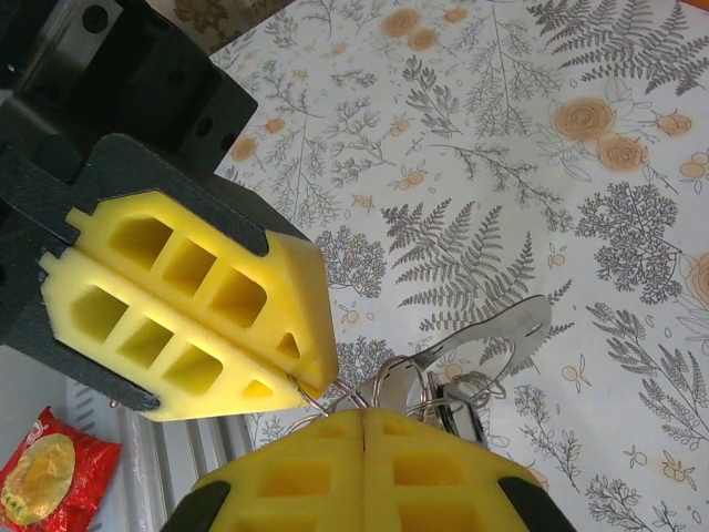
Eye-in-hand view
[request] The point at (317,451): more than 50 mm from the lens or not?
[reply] Yep.
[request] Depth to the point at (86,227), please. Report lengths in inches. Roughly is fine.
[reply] 3
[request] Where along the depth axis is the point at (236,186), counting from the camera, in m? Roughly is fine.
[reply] 0.11
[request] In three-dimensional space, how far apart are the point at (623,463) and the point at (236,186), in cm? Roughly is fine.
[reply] 24
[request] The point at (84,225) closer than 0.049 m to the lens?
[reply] Nope.
